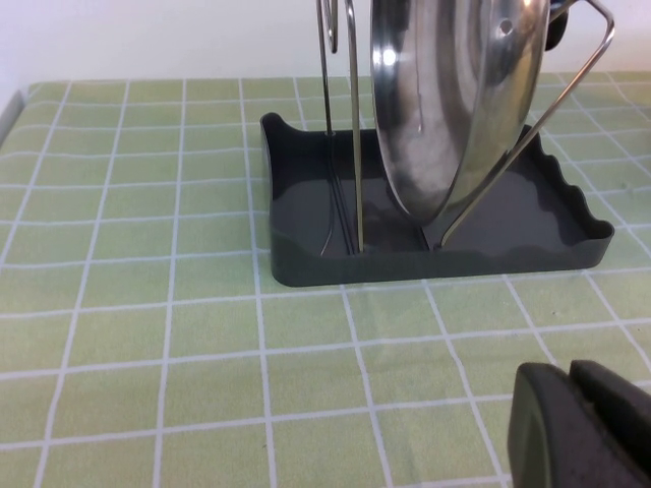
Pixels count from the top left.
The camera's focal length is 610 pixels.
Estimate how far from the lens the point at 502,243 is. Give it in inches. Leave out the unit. 16.0
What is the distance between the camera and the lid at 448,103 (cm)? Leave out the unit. 37.6
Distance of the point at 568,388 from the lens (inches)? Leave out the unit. 3.8
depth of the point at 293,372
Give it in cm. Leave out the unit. 31.7
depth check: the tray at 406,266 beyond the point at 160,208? No
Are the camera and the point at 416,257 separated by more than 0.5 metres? No
